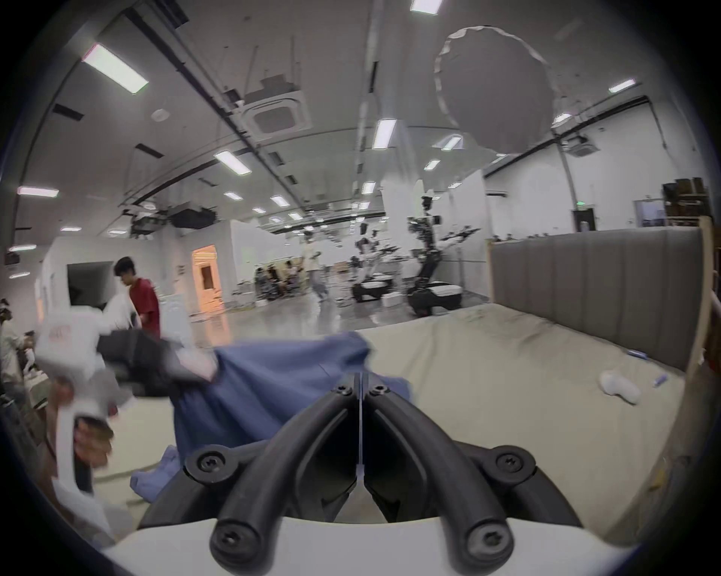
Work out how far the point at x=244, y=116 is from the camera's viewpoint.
Approximately 2.20 m.
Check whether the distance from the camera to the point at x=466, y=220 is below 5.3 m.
Yes.
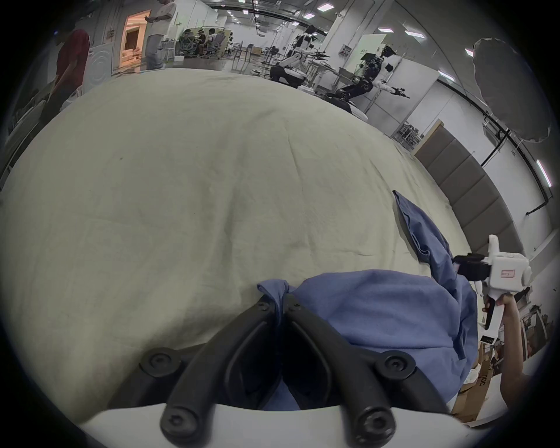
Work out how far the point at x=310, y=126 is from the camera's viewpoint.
Approximately 0.31 m.
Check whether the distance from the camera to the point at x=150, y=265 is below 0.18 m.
Yes.
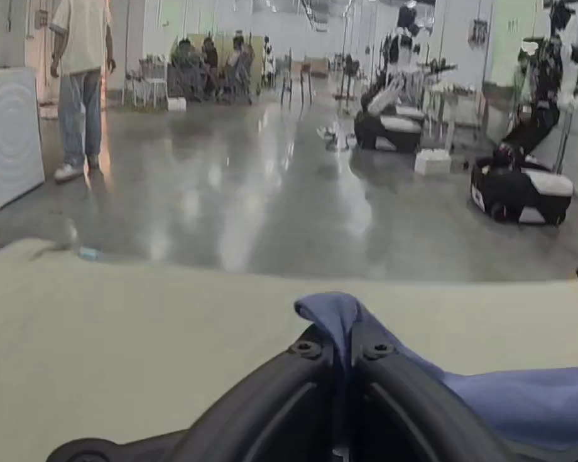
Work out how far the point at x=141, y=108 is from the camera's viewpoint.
Approximately 5.50 m.
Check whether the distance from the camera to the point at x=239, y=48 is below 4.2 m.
No.
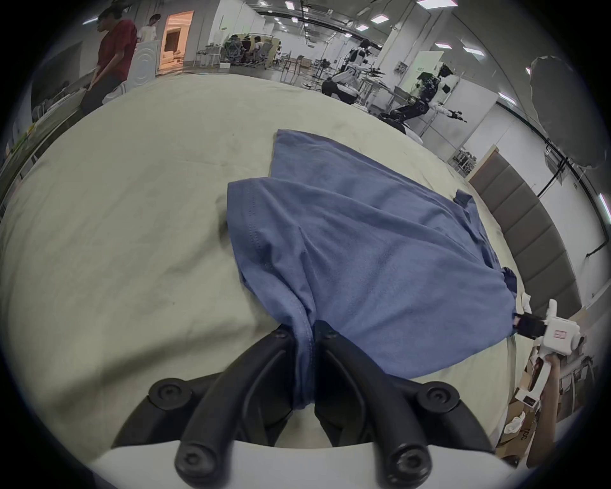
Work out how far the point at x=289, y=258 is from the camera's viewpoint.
Approximately 0.13 m.
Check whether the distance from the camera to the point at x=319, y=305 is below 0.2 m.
Yes.
